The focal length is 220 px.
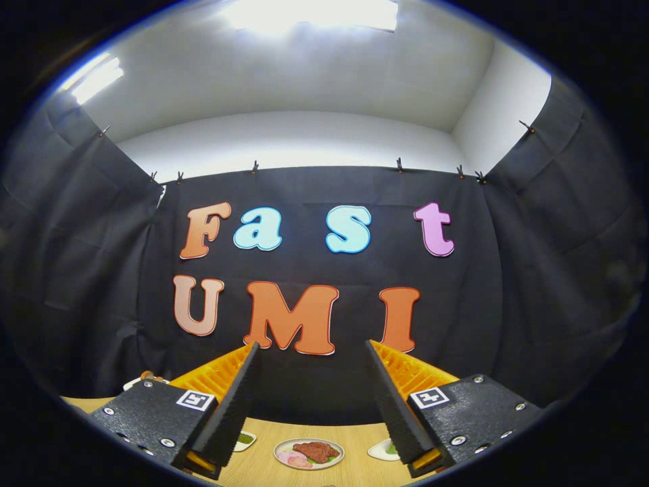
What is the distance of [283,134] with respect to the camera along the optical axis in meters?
1.757

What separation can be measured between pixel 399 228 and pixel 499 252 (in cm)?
55.4

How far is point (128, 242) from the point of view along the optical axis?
82.8cm

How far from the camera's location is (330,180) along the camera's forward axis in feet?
3.443

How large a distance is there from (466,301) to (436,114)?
7.568 ft

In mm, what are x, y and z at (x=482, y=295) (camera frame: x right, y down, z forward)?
(696, 248, 766)

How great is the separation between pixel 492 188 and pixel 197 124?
276.0 centimetres

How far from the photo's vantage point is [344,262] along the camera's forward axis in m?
0.869

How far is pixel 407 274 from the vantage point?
0.833m

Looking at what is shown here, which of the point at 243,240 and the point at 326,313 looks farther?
the point at 243,240

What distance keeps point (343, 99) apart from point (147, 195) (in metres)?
1.999

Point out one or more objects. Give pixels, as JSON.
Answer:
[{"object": "wooden table", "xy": [349, 439]}, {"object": "small round plate", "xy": [308, 453]}]

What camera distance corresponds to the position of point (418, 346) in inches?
28.52

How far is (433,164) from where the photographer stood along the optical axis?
1716 mm

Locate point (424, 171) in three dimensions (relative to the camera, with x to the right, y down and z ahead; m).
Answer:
(0.540, -0.449, 1.056)

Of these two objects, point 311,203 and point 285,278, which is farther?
point 311,203

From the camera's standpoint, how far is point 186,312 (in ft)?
2.720

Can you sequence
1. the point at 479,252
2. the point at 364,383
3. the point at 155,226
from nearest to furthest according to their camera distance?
the point at 364,383, the point at 479,252, the point at 155,226
